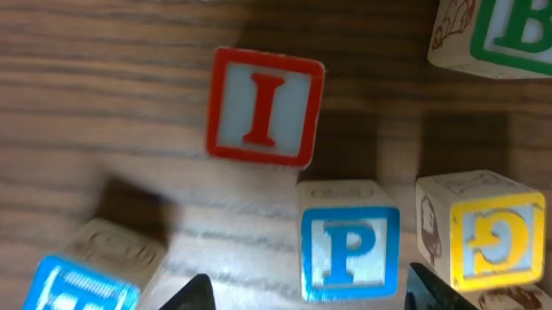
If a cloth is pulled across the picture starting from the right edge, which gets covered first: the red block near (266, 84) or the yellow cube near (480, 211)? Return JSON.
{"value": "the yellow cube"}

Would a gripper nudging the yellow cube near (480, 211) straight to the image's closest side edge push it left or right? Return JSON.
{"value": "right"}

If the photo were flipped upside down, which of the yellow cube near (480, 211) or the red block near (266, 84) would end up nearer the top edge? Return JSON.
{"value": "the yellow cube"}

